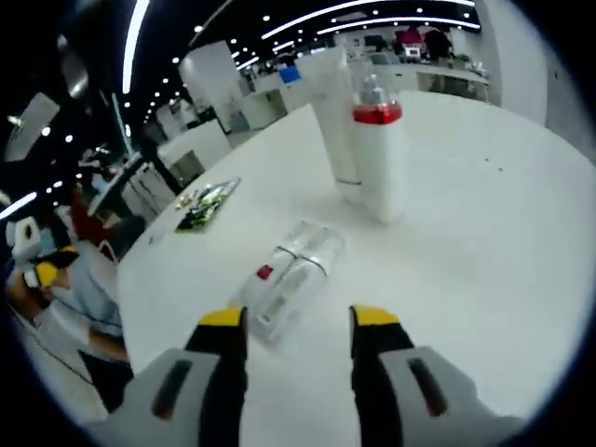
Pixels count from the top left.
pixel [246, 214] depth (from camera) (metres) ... 0.305
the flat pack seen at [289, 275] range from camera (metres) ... 0.168
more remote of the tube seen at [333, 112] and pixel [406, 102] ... pixel [406, 102]
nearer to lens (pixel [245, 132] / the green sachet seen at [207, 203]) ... green sachet seen at [207, 203]
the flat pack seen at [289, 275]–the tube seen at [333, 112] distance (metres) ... 0.160
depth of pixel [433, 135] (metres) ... 0.302
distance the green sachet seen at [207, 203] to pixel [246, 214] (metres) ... 0.135
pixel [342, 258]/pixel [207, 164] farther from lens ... pixel [207, 164]
